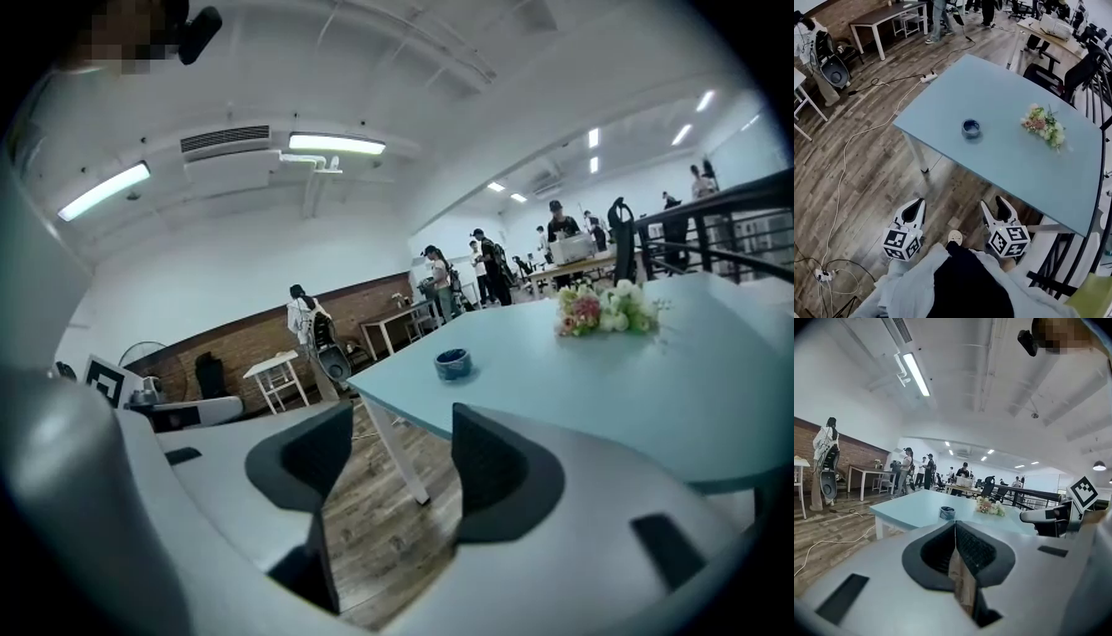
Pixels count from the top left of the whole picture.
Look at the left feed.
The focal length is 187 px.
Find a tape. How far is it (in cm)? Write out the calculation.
Pixel: (453, 364)
Edges: (436, 370), (472, 359)
Span in pixels = sqrt((472 - 436)^2 + (370 - 359)^2) = 38 px
Physical span: about 8.6 cm
Depth = focal length * physical span / span in pixels = 187 * 8.6 / 38 = 42.3 cm
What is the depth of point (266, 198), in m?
2.361
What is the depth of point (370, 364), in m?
3.090
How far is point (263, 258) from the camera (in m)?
2.472
